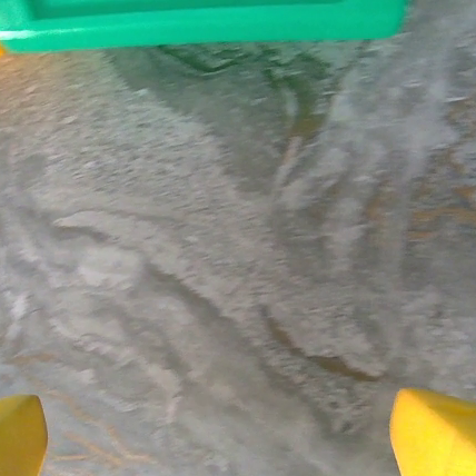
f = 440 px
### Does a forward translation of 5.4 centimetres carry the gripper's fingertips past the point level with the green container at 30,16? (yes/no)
No

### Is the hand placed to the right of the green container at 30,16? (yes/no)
Yes

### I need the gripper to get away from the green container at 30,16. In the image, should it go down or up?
Down

